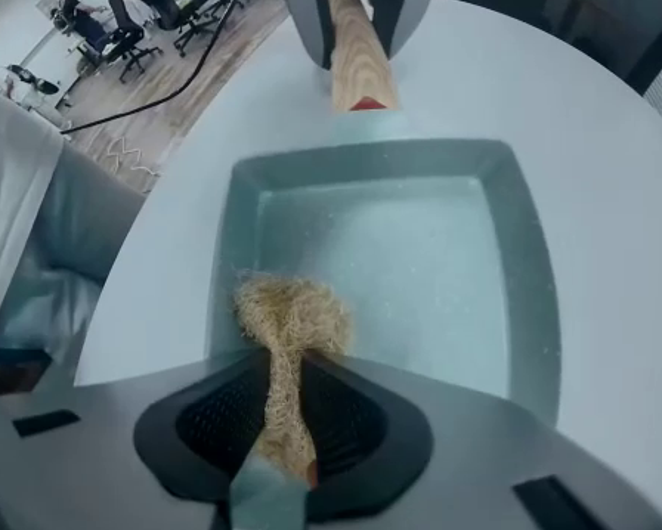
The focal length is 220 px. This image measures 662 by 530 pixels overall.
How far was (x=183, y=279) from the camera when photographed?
0.137 metres

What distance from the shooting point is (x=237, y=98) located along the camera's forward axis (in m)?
0.172

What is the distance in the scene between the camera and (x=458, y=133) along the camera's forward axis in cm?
14.3

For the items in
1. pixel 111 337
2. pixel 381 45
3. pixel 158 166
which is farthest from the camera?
pixel 158 166

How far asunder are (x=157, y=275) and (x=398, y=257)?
16.9 centimetres

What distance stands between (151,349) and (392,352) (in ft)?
0.527

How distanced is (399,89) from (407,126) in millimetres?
46

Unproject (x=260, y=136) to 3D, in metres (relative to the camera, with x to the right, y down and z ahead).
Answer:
(-0.055, -0.105, 0.159)

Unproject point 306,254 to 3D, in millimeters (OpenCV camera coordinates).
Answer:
(-14, -6, 132)

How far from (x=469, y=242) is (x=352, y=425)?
11.4cm

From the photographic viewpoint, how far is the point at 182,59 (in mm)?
1258

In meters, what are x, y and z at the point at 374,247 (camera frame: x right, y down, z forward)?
(0.025, -0.010, 0.129)

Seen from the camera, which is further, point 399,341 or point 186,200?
point 186,200

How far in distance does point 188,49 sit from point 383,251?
2699 mm

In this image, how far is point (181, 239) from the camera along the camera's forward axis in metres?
0.144

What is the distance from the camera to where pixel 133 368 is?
124 mm

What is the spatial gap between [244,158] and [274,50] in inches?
7.90

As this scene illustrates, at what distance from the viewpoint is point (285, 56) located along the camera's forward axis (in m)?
0.180

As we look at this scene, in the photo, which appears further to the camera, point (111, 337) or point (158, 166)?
point (158, 166)

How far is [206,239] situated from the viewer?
0.467ft

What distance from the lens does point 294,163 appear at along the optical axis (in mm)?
116

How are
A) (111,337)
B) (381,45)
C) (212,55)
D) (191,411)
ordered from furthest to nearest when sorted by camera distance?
(212,55) → (111,337) → (381,45) → (191,411)

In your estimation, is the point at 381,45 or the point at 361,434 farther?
the point at 381,45
